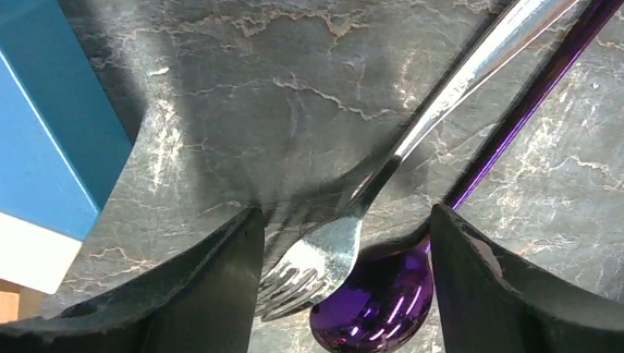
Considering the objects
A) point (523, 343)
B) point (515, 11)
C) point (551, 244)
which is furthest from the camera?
point (551, 244)

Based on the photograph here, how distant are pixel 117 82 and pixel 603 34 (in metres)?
0.138

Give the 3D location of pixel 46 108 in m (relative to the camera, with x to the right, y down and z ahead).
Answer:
(-0.054, -0.014, 0.099)

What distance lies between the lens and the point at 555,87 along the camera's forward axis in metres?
0.138

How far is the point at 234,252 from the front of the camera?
11.5 cm

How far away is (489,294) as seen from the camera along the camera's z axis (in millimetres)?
84

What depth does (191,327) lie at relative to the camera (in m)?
0.086

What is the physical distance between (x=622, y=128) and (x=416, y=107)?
73 mm

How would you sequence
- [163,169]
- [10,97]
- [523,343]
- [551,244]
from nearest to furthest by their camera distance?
[523,343] < [10,97] < [163,169] < [551,244]

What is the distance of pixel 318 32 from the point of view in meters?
0.123

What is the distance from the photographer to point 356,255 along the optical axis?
0.496ft

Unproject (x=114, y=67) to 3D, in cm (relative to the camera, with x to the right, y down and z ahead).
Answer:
(-5.0, -2.8, 12.4)

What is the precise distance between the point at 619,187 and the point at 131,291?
16.2 centimetres

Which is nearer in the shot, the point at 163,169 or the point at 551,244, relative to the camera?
the point at 163,169

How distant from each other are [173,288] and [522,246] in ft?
0.443

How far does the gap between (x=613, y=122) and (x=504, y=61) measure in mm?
50

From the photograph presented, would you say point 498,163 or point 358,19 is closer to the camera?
point 358,19

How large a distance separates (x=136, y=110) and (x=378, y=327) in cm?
11.0

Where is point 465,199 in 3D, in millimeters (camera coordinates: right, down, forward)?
(53, 8, 158)

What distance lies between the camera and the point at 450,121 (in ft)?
0.463

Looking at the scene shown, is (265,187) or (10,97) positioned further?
(265,187)

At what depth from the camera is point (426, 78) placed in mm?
133

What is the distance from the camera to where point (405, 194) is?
15.4 cm
